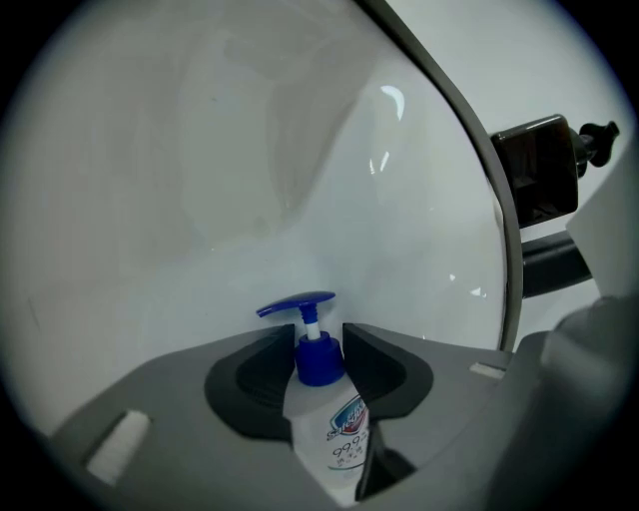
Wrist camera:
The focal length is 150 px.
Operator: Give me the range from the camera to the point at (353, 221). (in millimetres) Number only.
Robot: 91
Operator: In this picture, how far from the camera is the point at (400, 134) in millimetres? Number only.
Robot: 68
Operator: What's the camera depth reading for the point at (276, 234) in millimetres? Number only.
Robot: 101
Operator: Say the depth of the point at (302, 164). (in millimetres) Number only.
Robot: 89
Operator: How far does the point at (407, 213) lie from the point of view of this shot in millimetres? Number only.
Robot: 78
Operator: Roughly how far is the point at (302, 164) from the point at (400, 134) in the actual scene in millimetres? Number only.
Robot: 64
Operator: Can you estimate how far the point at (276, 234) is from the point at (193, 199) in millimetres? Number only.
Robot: 71
